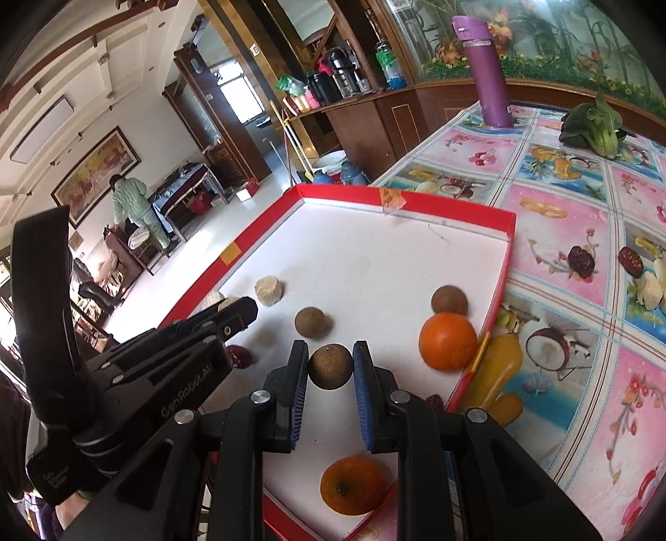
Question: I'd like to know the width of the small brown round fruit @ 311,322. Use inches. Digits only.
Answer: 0.9

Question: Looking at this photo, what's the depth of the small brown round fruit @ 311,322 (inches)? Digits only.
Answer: 6.8

